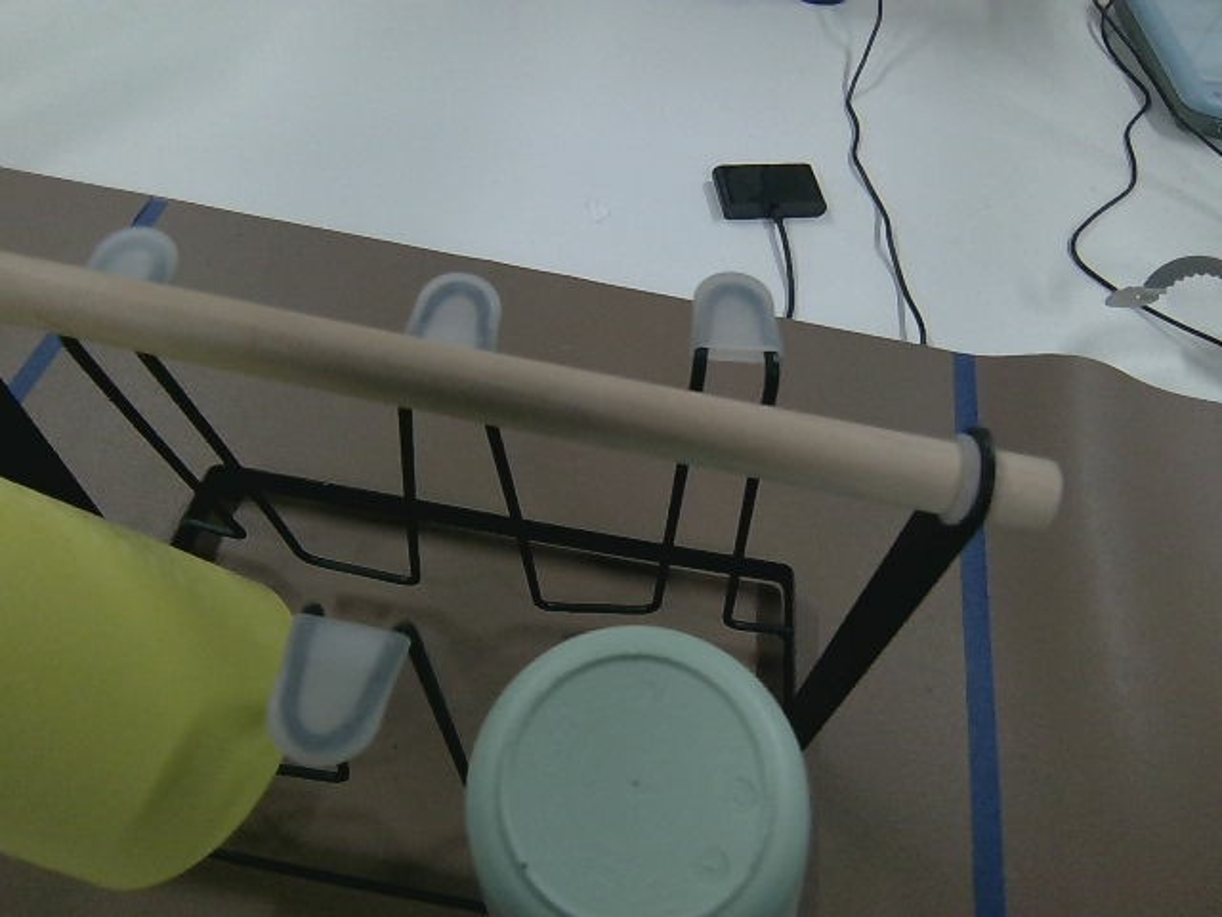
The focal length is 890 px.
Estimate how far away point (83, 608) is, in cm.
16.7
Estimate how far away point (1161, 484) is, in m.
0.384
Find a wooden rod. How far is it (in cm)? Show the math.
Pixel: (854, 459)
Opposite edges: (470, 418), (483, 353)
Apparent span = √((483 − 470)² + (418 − 353)²) = 66 px
True span ≈ 1.3 cm
Depth = focal length × true span / apparent span = 890 × 1.3 / 66 = 17.5 cm
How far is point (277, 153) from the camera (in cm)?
62.9
